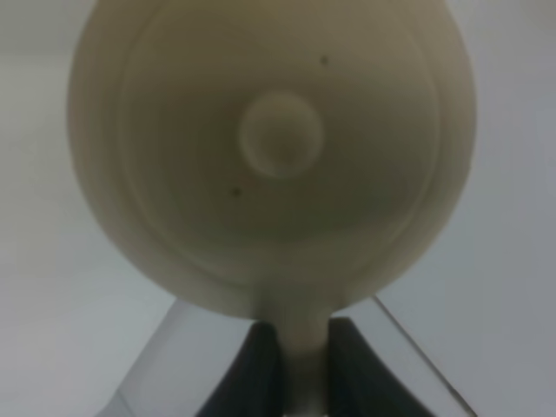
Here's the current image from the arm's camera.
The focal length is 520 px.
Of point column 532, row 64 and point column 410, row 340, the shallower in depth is point column 532, row 64.
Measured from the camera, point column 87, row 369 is 0.46 metres away.
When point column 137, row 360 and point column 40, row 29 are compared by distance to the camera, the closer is point column 40, row 29.
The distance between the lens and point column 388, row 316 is 0.34 metres.
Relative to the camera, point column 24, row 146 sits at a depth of 0.21 metres.
